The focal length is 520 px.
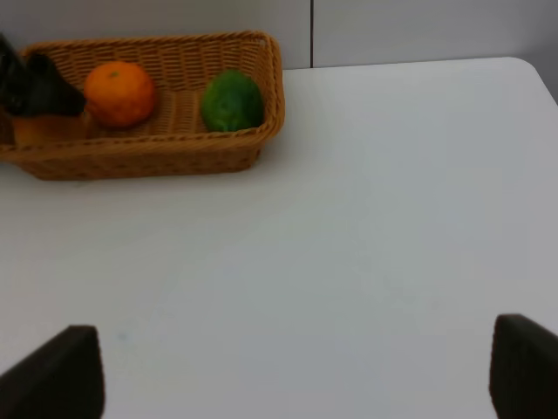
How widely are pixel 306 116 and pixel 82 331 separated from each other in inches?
20.26

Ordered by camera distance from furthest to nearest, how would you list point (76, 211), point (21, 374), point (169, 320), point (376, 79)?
point (376, 79), point (76, 211), point (169, 320), point (21, 374)

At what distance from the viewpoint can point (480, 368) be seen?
1.254ft

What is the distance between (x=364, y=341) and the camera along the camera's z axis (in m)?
0.401

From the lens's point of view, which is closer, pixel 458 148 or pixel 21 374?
pixel 21 374

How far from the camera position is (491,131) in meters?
0.568

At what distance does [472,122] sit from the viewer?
0.580 metres

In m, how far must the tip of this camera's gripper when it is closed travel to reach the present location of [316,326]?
0.299

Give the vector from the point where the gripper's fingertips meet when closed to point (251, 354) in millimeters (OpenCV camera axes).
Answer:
(-25, 75, 278)

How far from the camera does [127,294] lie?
17.39 inches

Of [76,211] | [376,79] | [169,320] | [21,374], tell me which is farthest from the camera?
[376,79]

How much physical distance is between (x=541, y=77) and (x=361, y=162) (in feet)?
1.051

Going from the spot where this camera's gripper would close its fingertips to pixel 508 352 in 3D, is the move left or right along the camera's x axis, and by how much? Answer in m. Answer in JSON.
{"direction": "right", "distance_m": 0.043}

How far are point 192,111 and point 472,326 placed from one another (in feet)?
1.230

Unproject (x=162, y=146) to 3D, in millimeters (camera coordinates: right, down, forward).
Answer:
(-104, -61, 474)

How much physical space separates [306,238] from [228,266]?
75 millimetres

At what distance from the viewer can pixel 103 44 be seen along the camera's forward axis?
0.605 m

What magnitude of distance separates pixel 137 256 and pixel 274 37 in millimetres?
325

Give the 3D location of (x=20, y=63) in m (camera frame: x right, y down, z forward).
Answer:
(-0.217, -0.127, 0.448)

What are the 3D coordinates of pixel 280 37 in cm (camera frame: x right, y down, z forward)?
(0.2, -21.3, 63.7)

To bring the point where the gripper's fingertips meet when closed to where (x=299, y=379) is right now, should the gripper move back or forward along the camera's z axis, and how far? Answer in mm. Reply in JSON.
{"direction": "forward", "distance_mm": 263}

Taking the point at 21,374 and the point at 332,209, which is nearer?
the point at 21,374

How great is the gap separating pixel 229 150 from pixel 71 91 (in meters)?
0.160

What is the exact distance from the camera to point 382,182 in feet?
1.709

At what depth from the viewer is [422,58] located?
2.183ft

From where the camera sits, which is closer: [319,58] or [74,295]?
[74,295]

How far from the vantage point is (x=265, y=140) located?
1.583 feet
